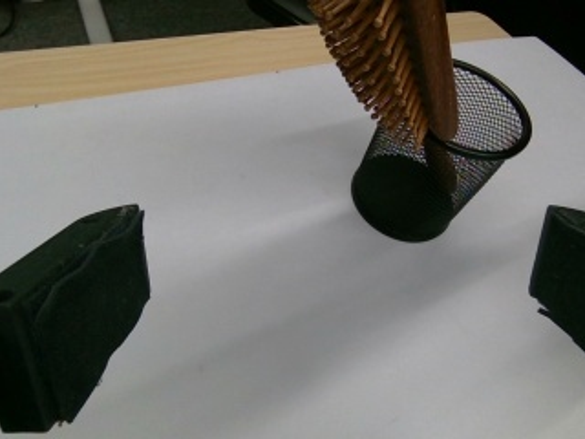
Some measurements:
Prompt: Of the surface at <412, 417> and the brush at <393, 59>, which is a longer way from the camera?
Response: surface at <412, 417>

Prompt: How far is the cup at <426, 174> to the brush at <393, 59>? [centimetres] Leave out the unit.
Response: 11.0

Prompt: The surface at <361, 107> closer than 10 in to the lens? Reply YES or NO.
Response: NO

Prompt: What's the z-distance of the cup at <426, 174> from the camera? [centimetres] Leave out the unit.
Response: 24.0

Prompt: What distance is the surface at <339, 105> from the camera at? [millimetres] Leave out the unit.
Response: 365

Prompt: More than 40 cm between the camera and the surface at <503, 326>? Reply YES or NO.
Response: NO

